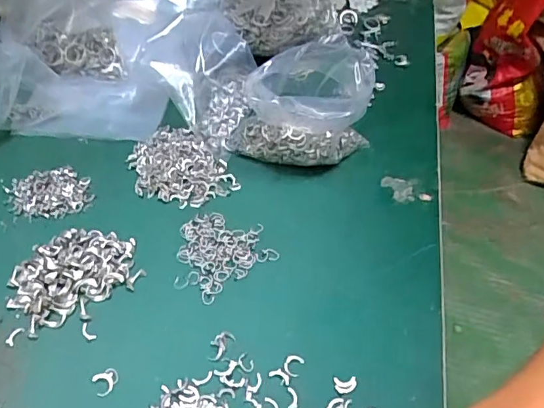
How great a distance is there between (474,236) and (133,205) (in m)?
1.226

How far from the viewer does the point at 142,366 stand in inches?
13.36

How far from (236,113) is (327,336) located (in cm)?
25.9

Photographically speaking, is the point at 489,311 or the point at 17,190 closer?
the point at 17,190

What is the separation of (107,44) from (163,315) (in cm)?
35.4

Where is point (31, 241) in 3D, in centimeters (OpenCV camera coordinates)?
(-20.2, 3.1, 40.8)

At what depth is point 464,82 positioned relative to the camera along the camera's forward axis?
69.91 inches

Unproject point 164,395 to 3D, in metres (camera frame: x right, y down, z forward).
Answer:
(-0.071, 0.126, 0.326)

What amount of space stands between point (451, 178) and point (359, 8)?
39.10 inches

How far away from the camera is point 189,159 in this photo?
1.511 feet

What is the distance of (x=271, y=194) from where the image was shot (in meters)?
0.463

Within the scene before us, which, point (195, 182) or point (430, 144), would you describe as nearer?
point (195, 182)

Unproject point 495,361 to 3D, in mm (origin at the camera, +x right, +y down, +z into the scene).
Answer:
(501, 353, 1162)

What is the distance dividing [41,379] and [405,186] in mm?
343

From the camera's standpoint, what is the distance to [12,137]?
504 millimetres

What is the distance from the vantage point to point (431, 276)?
41.1cm

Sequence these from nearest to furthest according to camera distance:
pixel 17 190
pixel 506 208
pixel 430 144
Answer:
pixel 17 190 < pixel 430 144 < pixel 506 208

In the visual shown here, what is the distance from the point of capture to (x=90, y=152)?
492 mm

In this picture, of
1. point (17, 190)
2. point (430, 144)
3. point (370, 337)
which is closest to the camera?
point (370, 337)

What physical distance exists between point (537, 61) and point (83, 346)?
5.577 feet

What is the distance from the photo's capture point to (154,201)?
44.9 centimetres

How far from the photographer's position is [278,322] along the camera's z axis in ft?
1.222

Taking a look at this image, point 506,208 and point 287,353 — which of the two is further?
point 506,208
